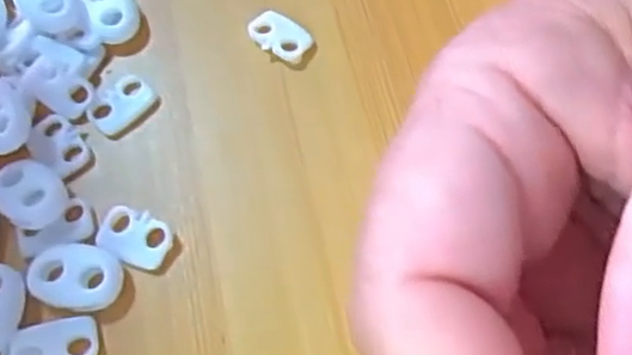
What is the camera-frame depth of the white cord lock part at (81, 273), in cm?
18.4
